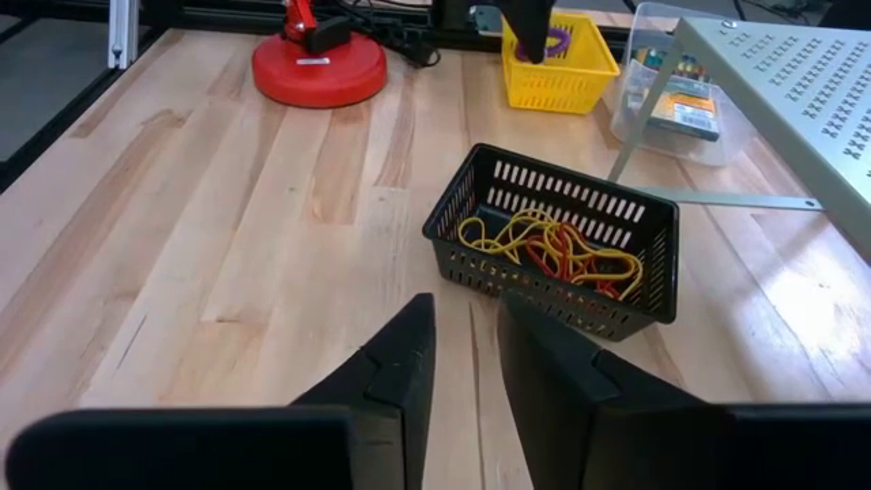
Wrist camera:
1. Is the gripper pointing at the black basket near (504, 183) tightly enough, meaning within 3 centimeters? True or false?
false
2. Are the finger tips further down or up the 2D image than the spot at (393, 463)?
up
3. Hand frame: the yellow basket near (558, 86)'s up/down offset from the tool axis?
up by 4.5 centimeters
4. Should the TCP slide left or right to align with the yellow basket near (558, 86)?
right
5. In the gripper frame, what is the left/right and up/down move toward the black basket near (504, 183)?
right by 4.5 centimeters, down by 2.5 centimeters
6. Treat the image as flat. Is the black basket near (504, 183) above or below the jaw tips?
above
